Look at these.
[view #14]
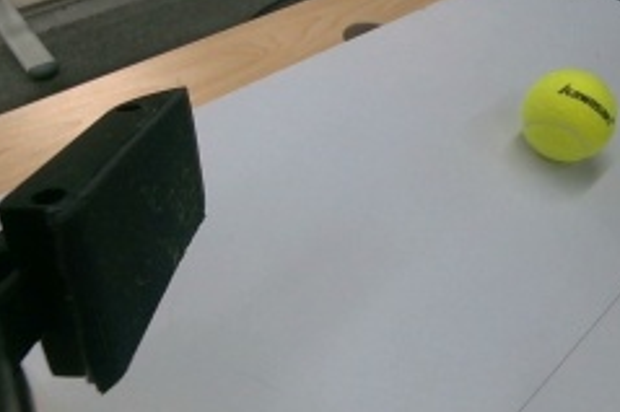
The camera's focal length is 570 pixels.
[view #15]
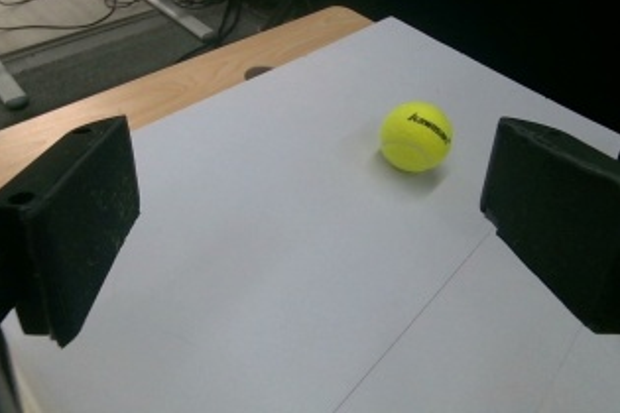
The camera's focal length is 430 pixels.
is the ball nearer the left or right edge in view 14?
right
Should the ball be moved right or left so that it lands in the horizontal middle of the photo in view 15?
left
